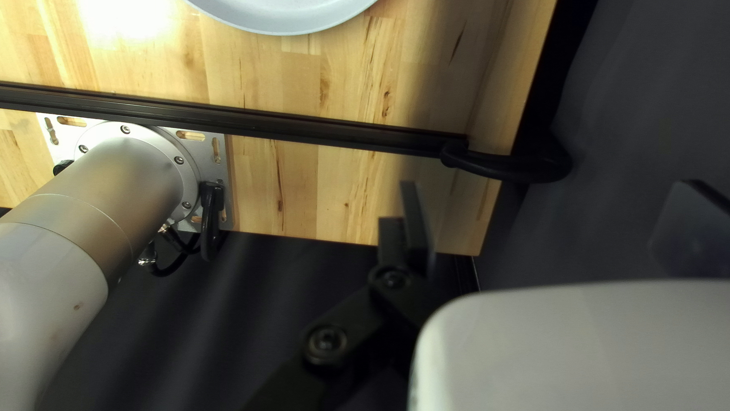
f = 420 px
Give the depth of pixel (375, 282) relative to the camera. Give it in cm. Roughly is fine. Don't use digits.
Ten centimetres.
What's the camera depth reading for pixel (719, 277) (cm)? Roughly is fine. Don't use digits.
Twelve centimetres.
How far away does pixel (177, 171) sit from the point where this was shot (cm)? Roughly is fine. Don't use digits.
Forty-three centimetres.
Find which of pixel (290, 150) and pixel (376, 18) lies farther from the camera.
Pixel (290, 150).
